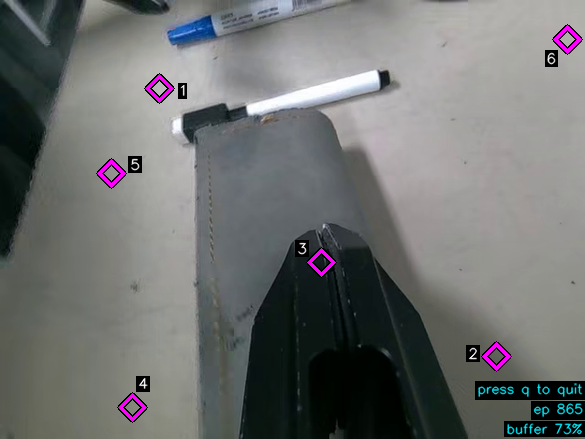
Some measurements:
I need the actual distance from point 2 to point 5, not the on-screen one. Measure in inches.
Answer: 8
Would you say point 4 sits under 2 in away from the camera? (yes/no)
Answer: no
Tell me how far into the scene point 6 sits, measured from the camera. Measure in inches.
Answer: 7
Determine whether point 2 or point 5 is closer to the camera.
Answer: point 2
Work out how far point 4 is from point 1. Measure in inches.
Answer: 7
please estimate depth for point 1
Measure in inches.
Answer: 9
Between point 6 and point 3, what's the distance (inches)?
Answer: 7
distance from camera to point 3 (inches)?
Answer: 3
